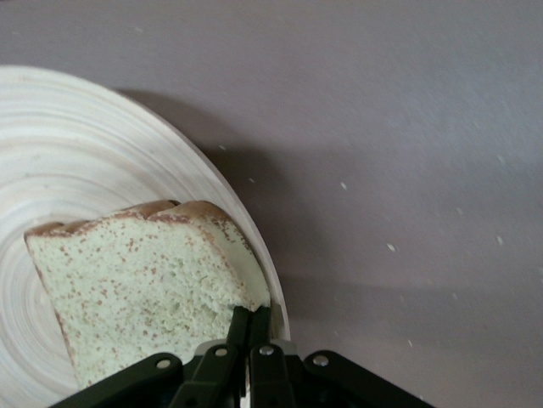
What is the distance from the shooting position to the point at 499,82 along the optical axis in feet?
0.546

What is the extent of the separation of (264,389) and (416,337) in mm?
138

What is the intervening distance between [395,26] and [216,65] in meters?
0.100

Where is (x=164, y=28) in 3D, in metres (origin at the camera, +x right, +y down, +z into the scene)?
(-0.065, -0.105, 0.193)

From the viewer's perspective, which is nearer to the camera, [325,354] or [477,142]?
[325,354]

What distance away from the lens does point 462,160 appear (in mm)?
175

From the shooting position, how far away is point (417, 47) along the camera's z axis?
0.171 meters

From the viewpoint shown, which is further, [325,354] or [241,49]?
[241,49]

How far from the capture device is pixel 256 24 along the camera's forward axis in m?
0.184

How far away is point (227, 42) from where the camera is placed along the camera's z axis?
0.188 metres

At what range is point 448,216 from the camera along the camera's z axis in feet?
0.591

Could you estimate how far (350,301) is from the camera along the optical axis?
0.197 meters

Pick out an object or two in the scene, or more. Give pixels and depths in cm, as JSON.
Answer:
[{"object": "slice", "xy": [140, 289], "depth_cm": 17.6}]

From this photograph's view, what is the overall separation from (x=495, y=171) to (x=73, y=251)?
234 mm

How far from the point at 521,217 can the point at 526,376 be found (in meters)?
0.092

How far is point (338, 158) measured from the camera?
0.610 ft

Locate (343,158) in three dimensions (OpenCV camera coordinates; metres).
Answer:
(0.039, -0.026, 0.186)
